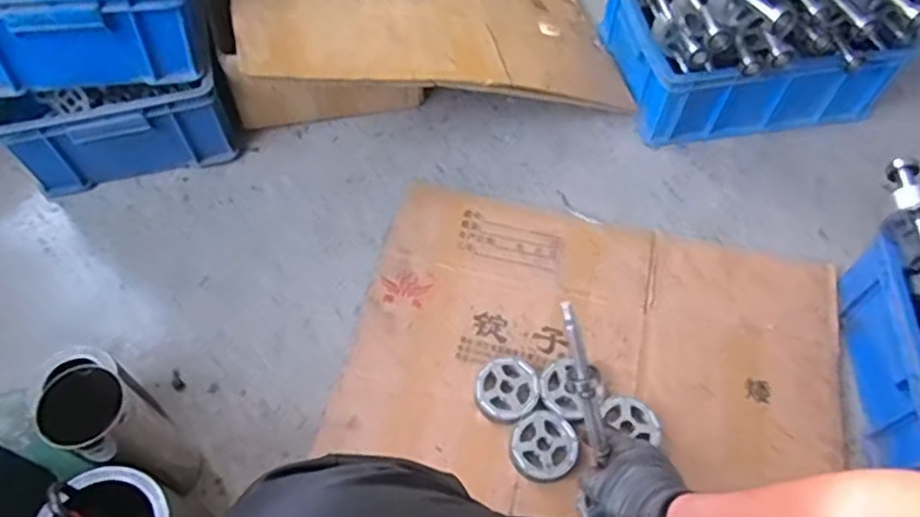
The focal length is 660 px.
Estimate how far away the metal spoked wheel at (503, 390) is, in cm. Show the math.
Edge pixels: (507, 357), (507, 423)
Real size ≈ 8.2 cm
Size in pixels = 423 − 357 = 66 px
Distance = focal length × real size ÷ size in pixels = 660 × 8.2 ÷ 66 = 82.0 cm
